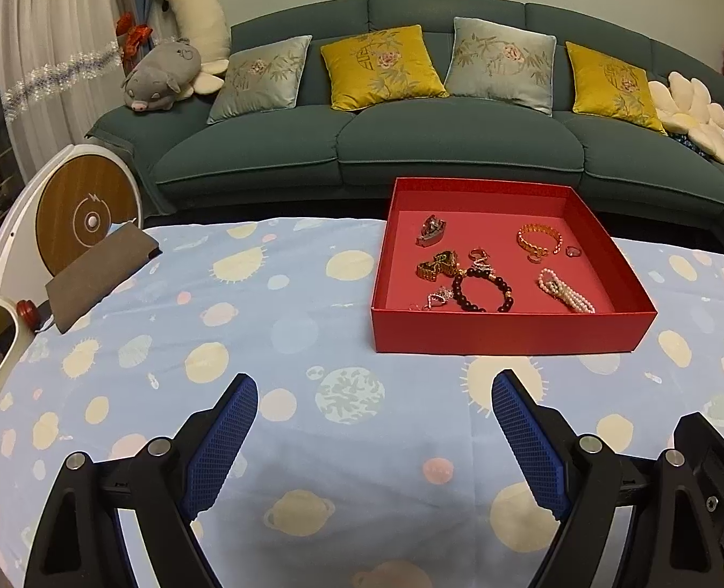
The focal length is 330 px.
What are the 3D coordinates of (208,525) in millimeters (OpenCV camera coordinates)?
(-105, 155, 166)

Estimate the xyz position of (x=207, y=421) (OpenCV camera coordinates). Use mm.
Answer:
(-41, 33, 76)

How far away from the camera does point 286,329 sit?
11.71 inches

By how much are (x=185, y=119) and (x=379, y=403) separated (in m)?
1.378

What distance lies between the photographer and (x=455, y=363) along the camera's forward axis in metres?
0.251

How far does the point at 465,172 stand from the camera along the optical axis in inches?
32.14

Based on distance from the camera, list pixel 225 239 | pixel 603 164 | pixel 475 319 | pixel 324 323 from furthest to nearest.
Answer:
pixel 603 164, pixel 225 239, pixel 324 323, pixel 475 319

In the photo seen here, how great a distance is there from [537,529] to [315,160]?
0.929 metres

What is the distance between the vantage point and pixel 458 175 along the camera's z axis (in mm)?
825

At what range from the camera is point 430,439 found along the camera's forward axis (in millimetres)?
207

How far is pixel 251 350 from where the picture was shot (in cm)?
28.3

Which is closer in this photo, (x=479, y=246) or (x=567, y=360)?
(x=567, y=360)

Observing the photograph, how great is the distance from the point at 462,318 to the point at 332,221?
256 millimetres

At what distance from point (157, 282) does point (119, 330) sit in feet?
0.278

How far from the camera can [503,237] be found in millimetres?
370

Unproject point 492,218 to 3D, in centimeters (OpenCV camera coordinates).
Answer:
(16.9, -9.8, 40.2)

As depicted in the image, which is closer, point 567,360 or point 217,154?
point 567,360

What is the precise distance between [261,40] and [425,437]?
5.696ft

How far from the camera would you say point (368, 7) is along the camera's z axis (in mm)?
1085

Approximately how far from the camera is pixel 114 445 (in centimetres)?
20.8

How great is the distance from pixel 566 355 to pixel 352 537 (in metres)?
0.216

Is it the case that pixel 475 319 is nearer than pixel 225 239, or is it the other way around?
pixel 475 319

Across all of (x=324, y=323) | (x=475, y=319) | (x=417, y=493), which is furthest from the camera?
(x=324, y=323)
